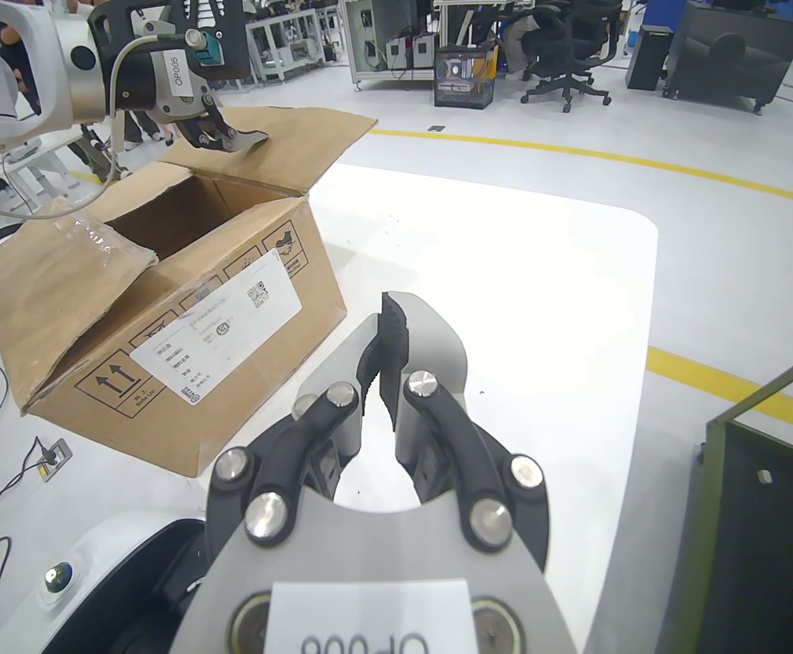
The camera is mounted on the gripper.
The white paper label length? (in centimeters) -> Around 12.6 centimeters long.
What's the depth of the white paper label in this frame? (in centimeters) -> 23.5 centimeters from the camera.
